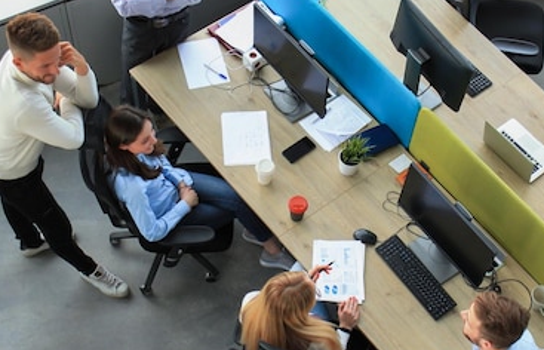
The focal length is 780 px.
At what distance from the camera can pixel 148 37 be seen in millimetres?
4288

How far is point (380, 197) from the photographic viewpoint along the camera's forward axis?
376 cm

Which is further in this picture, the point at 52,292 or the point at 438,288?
the point at 52,292

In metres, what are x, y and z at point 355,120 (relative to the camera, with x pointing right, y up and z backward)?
(0.43, 0.28, -4.00)

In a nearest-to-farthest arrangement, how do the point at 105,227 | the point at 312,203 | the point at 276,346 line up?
the point at 276,346 < the point at 312,203 < the point at 105,227

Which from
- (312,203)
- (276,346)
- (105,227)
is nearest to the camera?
(276,346)

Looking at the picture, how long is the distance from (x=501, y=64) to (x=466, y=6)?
0.43 m

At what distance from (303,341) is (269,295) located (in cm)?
25

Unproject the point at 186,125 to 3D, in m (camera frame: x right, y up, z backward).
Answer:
(-0.44, 0.25, -3.99)

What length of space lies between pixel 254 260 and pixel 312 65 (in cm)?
129

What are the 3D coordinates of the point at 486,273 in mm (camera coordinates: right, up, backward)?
(946, -434, -3419)

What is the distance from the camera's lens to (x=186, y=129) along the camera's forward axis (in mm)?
3981

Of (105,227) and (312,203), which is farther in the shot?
(105,227)

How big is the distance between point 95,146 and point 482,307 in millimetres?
1825

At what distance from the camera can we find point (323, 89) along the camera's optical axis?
367cm

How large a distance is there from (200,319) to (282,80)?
4.43 feet

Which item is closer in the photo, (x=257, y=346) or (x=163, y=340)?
(x=257, y=346)

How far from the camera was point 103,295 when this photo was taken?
4.26 m

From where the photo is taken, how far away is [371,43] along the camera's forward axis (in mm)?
4294

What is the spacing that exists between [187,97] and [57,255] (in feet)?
3.91

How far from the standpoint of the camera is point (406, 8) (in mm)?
3849

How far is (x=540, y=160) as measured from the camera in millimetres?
3877

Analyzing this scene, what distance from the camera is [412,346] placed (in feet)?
11.0
